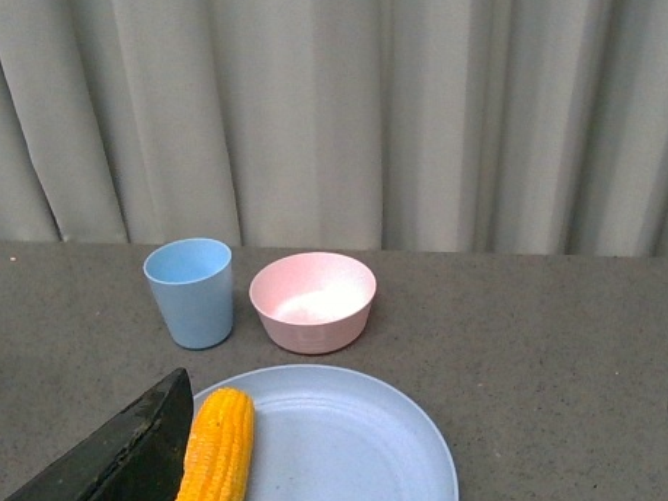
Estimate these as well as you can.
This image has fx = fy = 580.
What is the depth value of the plate @ <342, 479> (mm)? Number only.
407
Please tell me the depth of the point at <89, 329> as seen from the camera. Give it in mm. Number only.
582
How much extra distance from the camera does the point at <543, 227> have compared with the point at <184, 452> (mm)? Number only.
568
